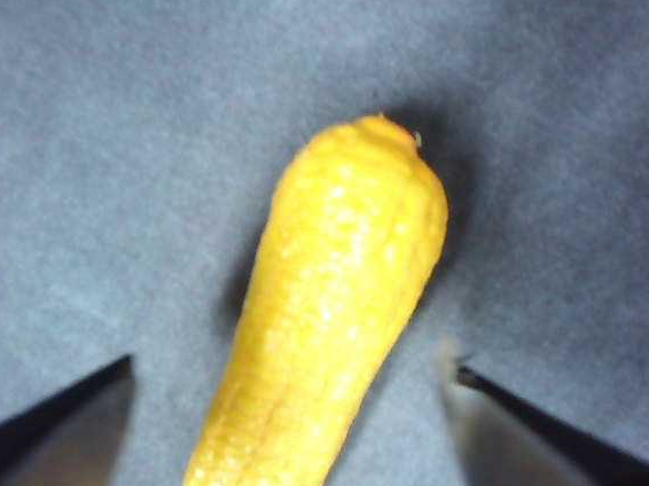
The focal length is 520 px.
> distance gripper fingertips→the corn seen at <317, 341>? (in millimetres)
~24 mm
